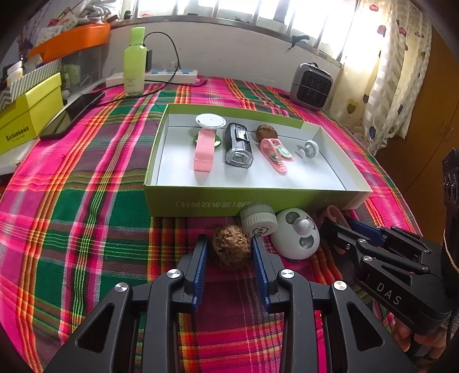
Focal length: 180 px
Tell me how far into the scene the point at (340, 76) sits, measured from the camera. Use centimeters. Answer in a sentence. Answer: From the viewpoint of this photo, the point at (340, 76) is 54.4 centimeters away.
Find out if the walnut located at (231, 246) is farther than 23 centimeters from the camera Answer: no
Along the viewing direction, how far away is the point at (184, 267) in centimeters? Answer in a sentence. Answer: Along the camera's viewing axis, the point at (184, 267) is 8.5 centimeters out.
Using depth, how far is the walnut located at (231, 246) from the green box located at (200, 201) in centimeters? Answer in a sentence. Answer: The distance of the walnut located at (231, 246) from the green box located at (200, 201) is about 3.9 centimeters.
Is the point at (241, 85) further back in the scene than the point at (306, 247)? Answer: yes
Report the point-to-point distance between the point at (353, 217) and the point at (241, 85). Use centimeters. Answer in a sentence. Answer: From the point at (353, 217) to the point at (241, 85) it is 45.4 centimeters.
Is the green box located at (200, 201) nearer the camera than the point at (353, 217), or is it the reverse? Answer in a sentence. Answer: Comparing how far the green box located at (200, 201) and the point at (353, 217) are from the camera, the nearer is the green box located at (200, 201).
